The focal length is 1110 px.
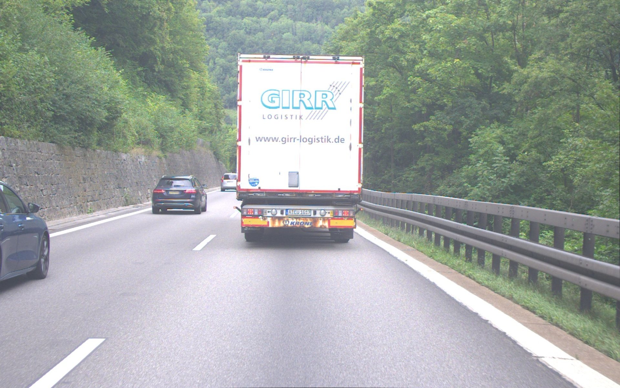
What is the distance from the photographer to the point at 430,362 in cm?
930

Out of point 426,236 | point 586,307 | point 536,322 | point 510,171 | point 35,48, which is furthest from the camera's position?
point 510,171

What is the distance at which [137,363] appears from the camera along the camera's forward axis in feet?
29.6

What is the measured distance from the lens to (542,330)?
37.3 ft

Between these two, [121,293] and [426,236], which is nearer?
[121,293]

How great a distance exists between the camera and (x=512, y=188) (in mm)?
45618

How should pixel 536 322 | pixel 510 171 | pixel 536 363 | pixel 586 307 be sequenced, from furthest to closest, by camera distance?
1. pixel 510 171
2. pixel 586 307
3. pixel 536 322
4. pixel 536 363

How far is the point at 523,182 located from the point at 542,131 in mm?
3223

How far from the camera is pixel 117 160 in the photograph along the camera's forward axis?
46189 mm

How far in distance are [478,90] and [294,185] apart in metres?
33.7

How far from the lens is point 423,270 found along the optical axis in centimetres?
1823

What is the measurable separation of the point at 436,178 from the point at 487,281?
4946 cm

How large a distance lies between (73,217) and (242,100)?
14.2 m

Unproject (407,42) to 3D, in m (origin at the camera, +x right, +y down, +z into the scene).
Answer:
(5.31, -7.84, 59.10)

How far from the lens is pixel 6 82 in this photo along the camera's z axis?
95.5 feet

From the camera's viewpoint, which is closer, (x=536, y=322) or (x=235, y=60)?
(x=536, y=322)

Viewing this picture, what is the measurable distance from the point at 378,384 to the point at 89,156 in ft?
108

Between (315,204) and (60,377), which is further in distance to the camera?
(315,204)

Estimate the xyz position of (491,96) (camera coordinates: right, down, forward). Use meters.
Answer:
(8.86, -4.48, 53.50)

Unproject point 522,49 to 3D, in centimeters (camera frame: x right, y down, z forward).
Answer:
(986, -639, 5075)

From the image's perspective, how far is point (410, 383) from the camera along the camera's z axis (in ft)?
27.2

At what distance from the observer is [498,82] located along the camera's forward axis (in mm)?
53869

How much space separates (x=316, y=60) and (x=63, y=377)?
46.0 feet
